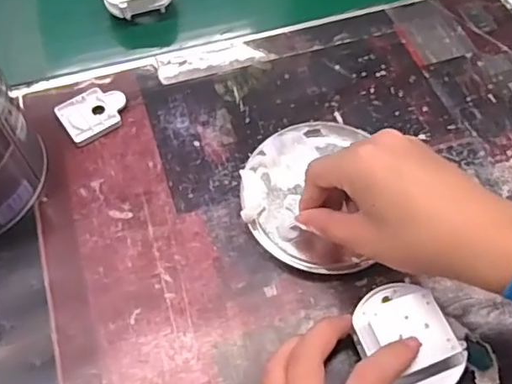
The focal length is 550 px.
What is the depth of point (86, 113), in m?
0.47
